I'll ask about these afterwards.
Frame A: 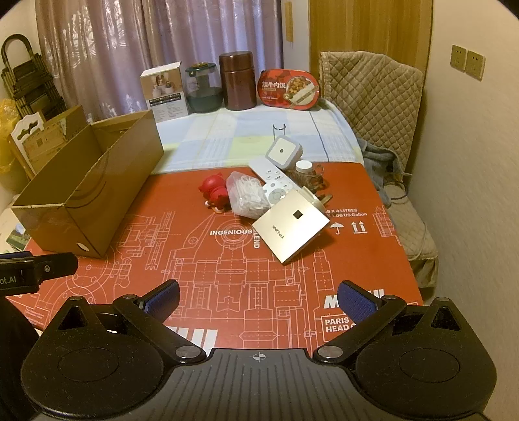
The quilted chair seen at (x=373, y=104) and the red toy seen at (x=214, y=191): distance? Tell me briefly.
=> approx 0.699 metres
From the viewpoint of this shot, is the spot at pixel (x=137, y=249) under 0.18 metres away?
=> no
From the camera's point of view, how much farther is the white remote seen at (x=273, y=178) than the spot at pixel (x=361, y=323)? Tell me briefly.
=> It's 0.372 metres deeper.
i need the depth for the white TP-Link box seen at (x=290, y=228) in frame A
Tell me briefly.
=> Around 0.343 metres.
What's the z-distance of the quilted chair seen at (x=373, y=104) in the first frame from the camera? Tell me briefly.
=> I'd estimate 0.730 metres.
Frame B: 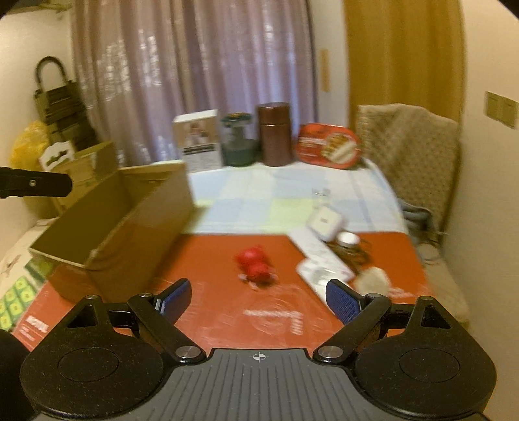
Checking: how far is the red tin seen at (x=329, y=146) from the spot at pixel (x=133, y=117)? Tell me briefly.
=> About 1.563 metres, straight-line.
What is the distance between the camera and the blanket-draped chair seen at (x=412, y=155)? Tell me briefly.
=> It's 0.699 metres away.
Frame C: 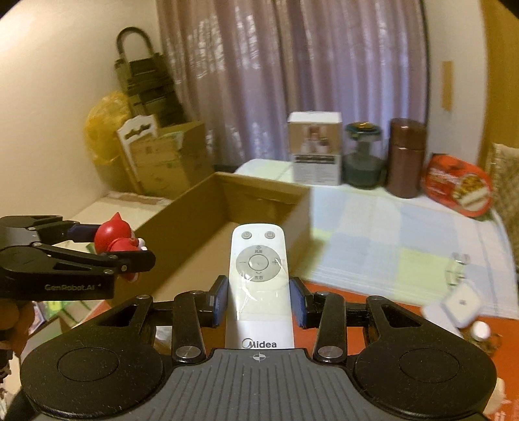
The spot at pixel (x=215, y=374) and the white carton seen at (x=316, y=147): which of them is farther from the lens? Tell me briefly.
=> The white carton seen at (x=316, y=147), I'd say.
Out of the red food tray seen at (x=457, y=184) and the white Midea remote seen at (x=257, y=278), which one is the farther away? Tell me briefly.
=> The red food tray is further.
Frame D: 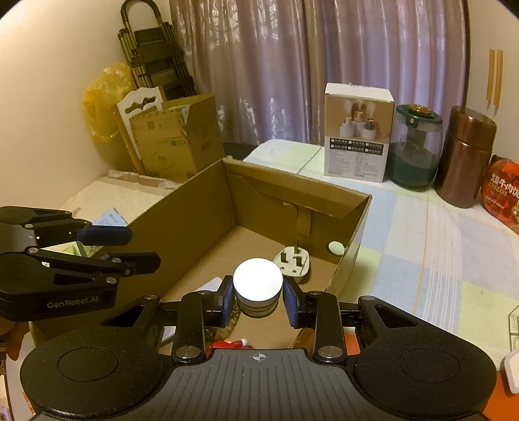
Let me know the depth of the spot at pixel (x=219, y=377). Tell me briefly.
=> I'd say 0.048 metres.
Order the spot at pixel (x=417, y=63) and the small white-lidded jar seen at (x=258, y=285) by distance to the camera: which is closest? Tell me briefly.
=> It looks like the small white-lidded jar seen at (x=258, y=285) is nearer.
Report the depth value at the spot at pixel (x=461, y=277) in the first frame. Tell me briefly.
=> Approximately 0.635 metres.
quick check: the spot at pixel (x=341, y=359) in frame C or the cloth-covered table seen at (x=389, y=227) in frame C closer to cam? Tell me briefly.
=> The closer one is the spot at pixel (x=341, y=359) in frame C.
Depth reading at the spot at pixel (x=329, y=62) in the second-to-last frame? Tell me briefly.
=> I'd estimate 1.161 metres.
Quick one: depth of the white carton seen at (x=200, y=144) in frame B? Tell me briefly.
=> Approximately 0.714 metres.
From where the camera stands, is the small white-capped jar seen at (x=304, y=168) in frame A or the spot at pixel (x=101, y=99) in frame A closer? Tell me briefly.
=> The small white-capped jar seen at (x=304, y=168) in frame A is nearer.
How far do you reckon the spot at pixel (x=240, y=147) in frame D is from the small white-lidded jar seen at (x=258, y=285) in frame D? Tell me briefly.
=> 1.683 metres
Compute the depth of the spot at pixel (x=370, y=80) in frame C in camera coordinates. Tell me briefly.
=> Roughly 1.095 metres from the viewpoint.
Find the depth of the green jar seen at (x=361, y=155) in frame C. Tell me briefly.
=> It's 0.558 metres away.
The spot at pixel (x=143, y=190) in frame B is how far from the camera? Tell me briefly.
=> I'd estimate 0.570 metres.
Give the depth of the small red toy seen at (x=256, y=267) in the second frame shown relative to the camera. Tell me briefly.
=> It's roughly 0.369 metres from the lens.
